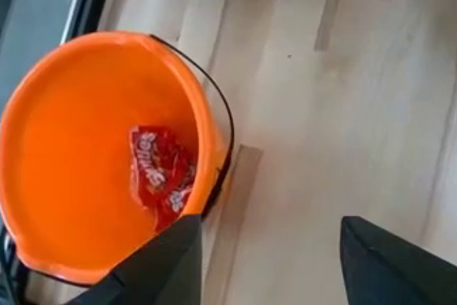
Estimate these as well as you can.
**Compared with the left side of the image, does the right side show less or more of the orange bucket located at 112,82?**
less

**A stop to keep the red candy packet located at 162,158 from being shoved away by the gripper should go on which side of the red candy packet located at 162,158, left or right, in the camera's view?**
left

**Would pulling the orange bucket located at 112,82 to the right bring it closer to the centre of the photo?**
yes

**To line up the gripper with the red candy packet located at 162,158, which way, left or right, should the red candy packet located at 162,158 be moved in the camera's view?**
right

